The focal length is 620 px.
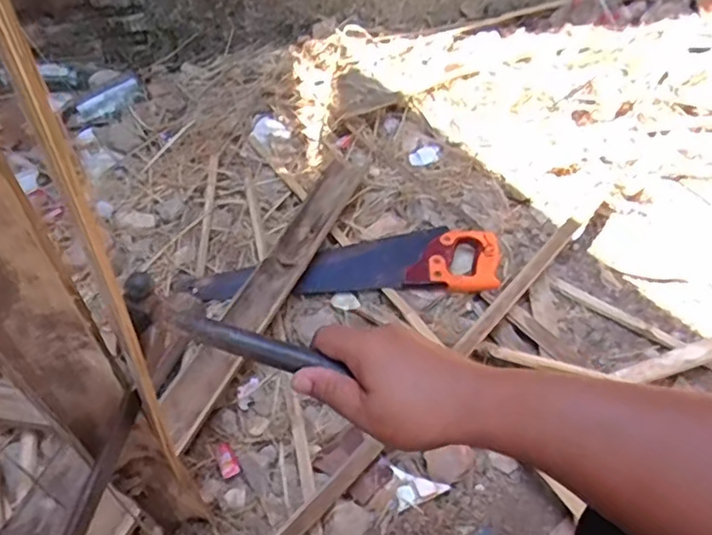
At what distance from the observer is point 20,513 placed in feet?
2.22

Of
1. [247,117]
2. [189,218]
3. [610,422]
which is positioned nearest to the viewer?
[610,422]

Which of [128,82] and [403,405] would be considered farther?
[128,82]

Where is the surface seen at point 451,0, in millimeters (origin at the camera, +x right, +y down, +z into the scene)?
(241, -672, 1558)

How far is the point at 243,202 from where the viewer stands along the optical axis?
3.564 feet

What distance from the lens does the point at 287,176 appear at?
1130mm

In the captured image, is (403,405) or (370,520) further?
(370,520)

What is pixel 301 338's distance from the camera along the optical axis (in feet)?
3.03

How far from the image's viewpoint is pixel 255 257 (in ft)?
3.32

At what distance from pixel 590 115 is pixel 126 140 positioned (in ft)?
3.00

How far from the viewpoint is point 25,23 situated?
126.5cm

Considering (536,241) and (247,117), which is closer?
(536,241)

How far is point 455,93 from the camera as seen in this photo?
128.3 cm

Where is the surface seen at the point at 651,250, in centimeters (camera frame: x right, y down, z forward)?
(52.4, -2.9, 109.8)

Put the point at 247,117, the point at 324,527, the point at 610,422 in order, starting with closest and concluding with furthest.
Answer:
the point at 610,422 < the point at 324,527 < the point at 247,117

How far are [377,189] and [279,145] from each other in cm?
22.7

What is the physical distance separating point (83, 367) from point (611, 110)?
1.15 m

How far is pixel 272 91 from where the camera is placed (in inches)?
50.53

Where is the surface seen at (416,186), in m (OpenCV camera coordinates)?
(0.109, -0.144, 1.105)

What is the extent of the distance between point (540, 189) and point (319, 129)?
43.6cm

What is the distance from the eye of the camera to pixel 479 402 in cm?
36.7

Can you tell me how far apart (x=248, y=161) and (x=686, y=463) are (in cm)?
96.7

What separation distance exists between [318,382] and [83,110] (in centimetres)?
109.7
